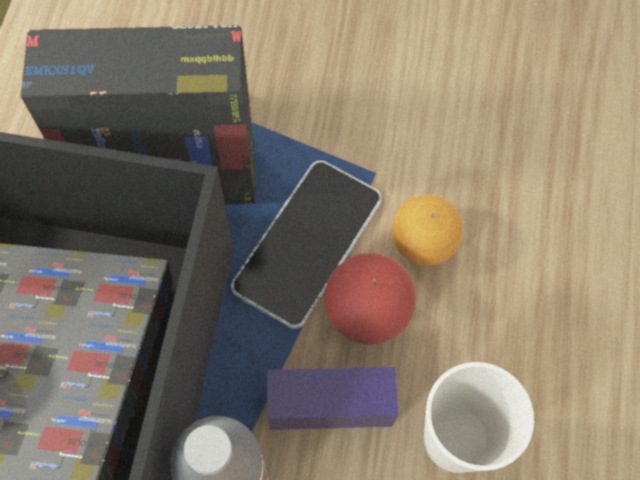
Input: How much farther from the viewer is the cup at (477,419) than the box at (147,95)? A rough figure will do. Don't use digits.
Output: one hundred seven millimetres
Input: Tell me how far into the scene the phone at (306,244) sits, measured from the camera. A rough figure will do. Don't use digits.
Output: eight hundred eight millimetres
Input: Camera-to-point at (25,262) range? A rough figure will do. Don't use digits.
Output: seven hundred twenty millimetres
Input: Need depth of the block at (332,398) from the camera. A rough figure will do. Don't use digits.
Output: seven hundred nine millimetres
Input: In terms of distance to the camera, which is greater: the point at (185,101) or the point at (149,218)?
Output: the point at (149,218)
Input: What is the direct line distance between the point at (117,387) and the box at (147,95)? A rough figure will do. Don't use digits.
Output: two hundred nineteen millimetres
